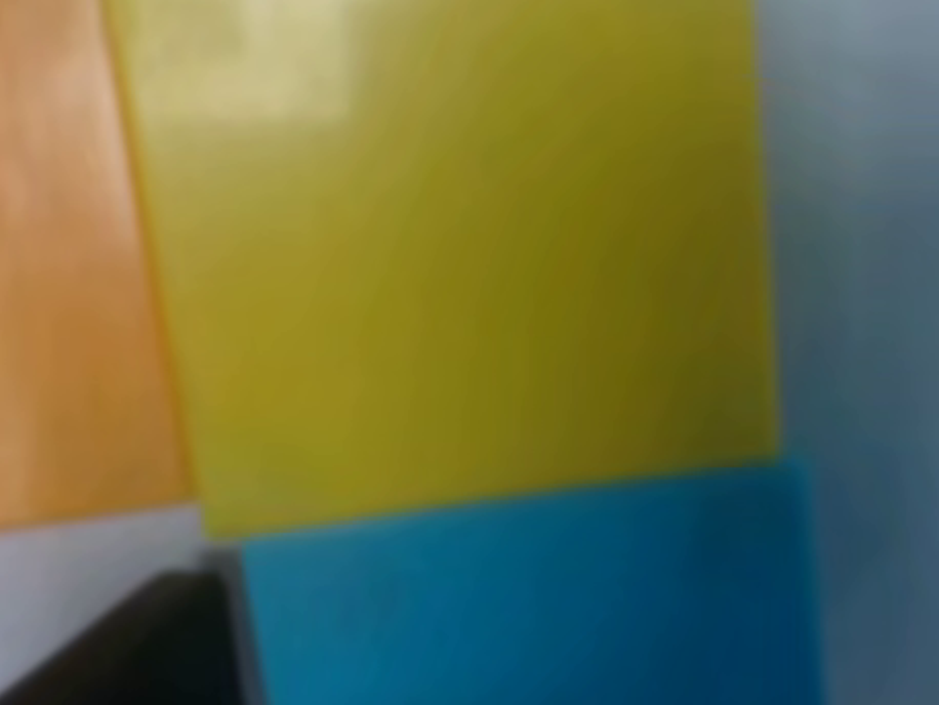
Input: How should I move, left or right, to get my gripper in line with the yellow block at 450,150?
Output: left
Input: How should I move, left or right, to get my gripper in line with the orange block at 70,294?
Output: left
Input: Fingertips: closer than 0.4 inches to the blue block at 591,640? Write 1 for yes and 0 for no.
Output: 0
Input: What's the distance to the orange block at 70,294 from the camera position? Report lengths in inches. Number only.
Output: 3.7
